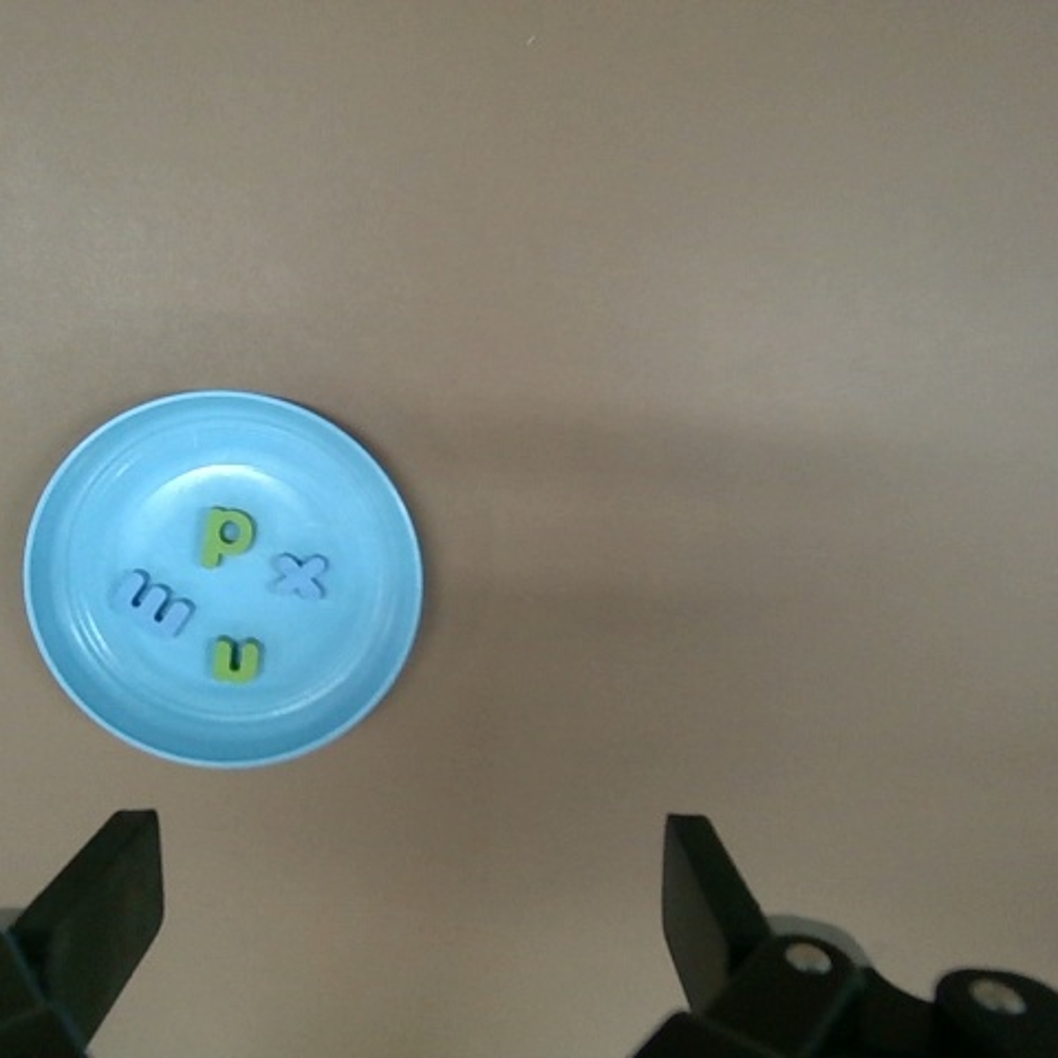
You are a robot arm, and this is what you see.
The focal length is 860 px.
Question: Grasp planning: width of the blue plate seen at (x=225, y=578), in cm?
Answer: 20.0 centimetres.

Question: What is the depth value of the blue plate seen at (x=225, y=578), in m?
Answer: 0.458 metres.

